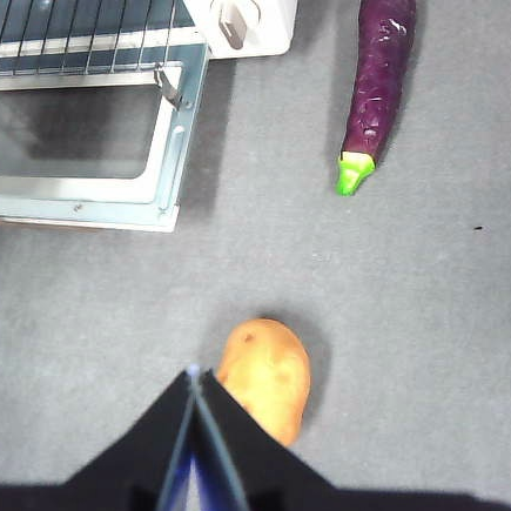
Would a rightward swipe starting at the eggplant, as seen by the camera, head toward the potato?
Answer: No
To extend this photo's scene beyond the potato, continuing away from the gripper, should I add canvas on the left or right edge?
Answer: Right
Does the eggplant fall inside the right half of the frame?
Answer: Yes
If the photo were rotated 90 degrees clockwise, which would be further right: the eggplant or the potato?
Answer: The eggplant
